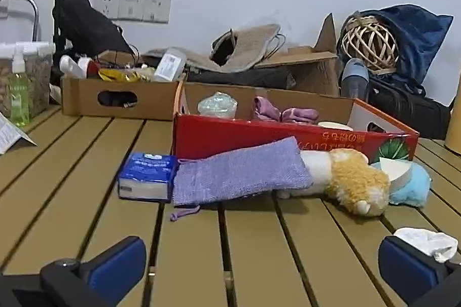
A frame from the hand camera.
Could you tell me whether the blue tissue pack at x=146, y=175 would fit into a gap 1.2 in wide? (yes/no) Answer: no
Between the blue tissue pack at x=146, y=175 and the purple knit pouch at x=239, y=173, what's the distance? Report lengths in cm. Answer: around 9.3 cm
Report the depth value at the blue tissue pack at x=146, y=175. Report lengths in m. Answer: around 0.363 m
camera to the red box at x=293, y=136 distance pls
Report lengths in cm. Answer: around 42.9 cm
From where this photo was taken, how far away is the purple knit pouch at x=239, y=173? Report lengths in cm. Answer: around 37.1 cm
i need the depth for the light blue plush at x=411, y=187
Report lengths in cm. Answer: around 42.2 cm
